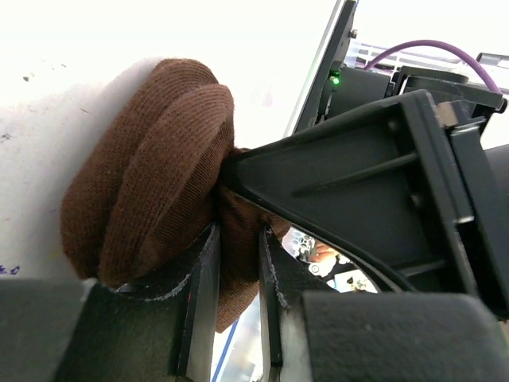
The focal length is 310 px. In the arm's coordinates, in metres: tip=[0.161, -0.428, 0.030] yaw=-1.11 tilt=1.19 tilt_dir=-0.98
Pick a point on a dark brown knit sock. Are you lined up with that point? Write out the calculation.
Dark brown knit sock: pixel (142, 174)
Spot straight below the gripper: (240, 230)
Offset right in the picture ≈ -0.037 m
Offset up in the picture ≈ 0.060 m
Picture right, in the arm's axes = (cos(yaw), sin(yaw)) = (cos(-1.11), sin(-1.11)) = (0.445, -0.896)
Picture up, in the arm's axes = (-sin(yaw), cos(yaw)) = (0.896, 0.445)
Move = offset right × picture right + offset up × picture up = -0.037 × (0.445, -0.896) + 0.060 × (0.896, 0.445) = (0.037, 0.060) m
New position = tip + move = (0.161, -0.428) + (0.037, 0.060) = (0.198, -0.368) m
Length of the move = √(0.037² + 0.060²) = 0.070 m
Lined up (within 0.02 m)? 0.070 ≥ 0.02, so no
